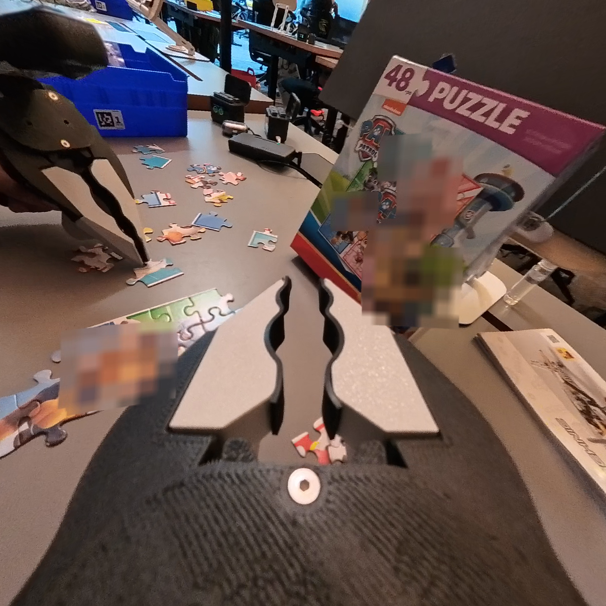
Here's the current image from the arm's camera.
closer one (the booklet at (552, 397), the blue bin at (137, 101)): the booklet
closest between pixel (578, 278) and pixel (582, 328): pixel (582, 328)
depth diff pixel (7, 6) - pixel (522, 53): 29 inches
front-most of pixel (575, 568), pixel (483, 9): pixel (575, 568)
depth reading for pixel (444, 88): 9 inches
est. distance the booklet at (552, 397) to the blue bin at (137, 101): 29 inches
